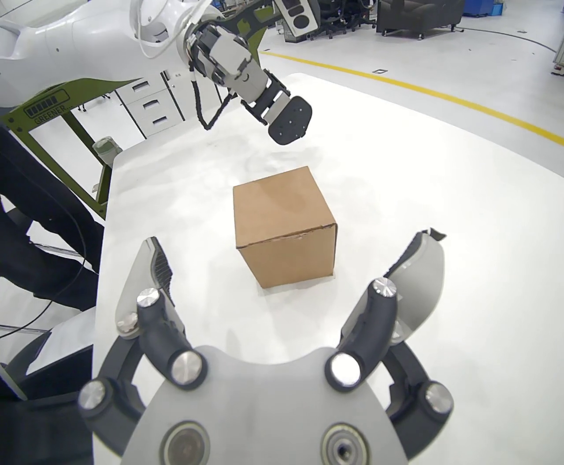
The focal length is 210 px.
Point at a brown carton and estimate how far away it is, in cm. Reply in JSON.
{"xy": [284, 222], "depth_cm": 17.0}
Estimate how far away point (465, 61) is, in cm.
198.7
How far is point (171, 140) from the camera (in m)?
0.525
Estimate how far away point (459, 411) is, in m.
0.131
